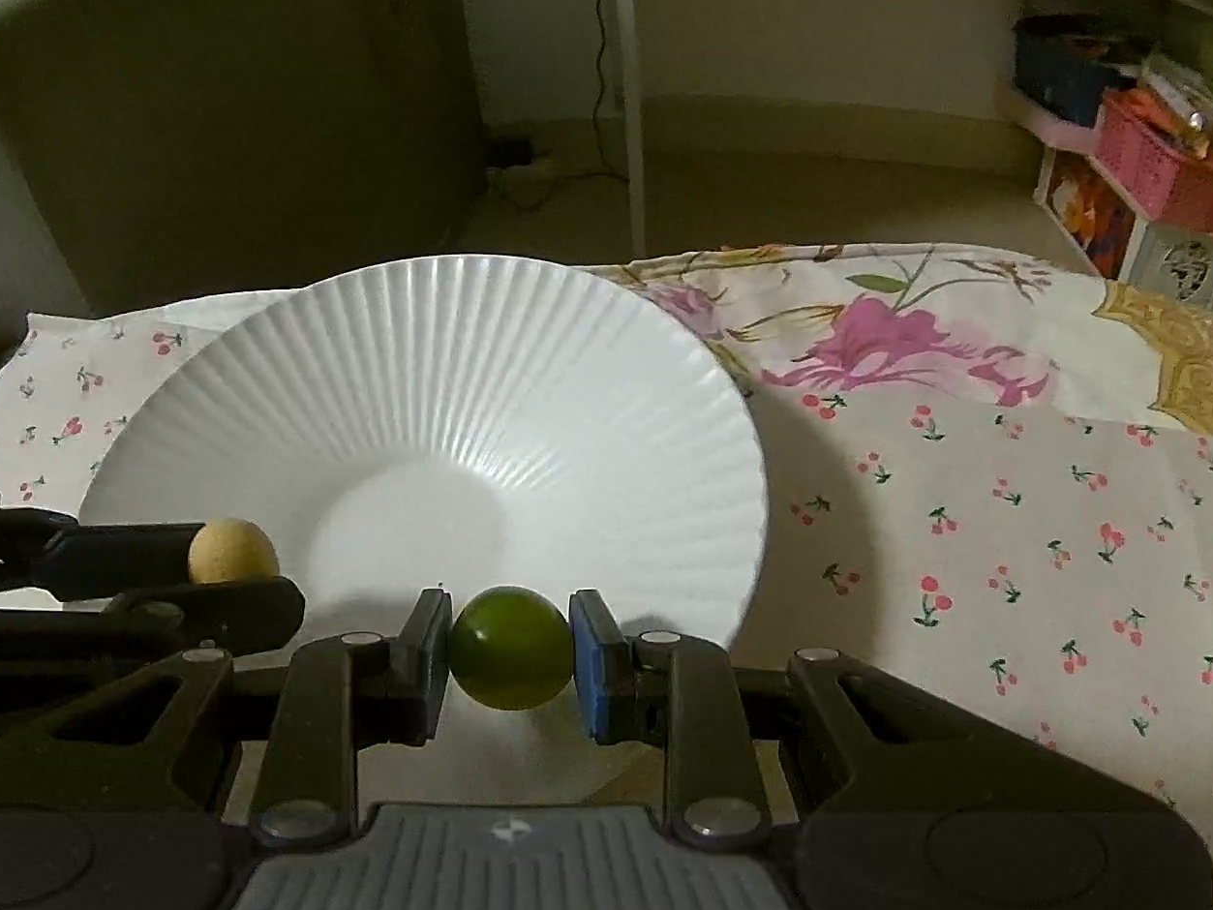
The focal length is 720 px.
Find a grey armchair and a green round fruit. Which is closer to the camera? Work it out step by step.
Grey armchair: at (176, 93), depth ≈ 37.3 cm
Green round fruit: at (510, 647), depth ≈ 12.9 cm
Comparison: 12.9 < 37.3
Answer: green round fruit
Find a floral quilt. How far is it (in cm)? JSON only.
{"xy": [902, 335], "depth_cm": 27.2}
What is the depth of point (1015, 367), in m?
0.252
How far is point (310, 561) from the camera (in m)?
0.228
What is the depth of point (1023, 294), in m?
0.273
